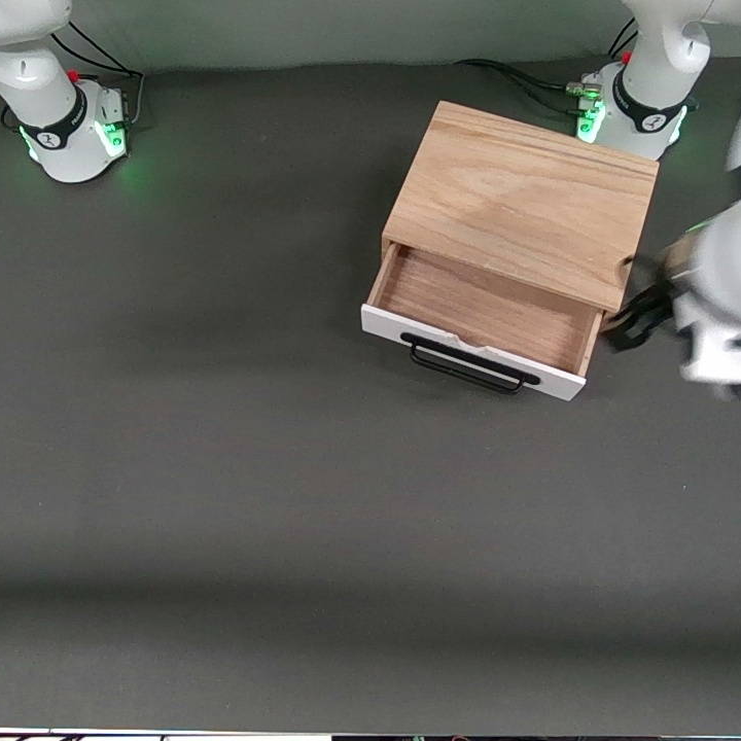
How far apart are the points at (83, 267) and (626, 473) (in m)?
0.980
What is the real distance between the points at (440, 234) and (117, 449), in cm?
60.8
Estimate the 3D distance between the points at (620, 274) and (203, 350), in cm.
66.0
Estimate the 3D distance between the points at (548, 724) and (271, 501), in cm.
49.9
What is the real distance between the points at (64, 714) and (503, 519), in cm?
69.5
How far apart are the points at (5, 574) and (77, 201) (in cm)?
67.2
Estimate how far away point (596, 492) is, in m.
1.025
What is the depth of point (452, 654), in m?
0.958
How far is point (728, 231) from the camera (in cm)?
45.1
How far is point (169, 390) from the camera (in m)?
1.115
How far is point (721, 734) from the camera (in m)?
0.905
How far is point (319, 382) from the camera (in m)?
1.110
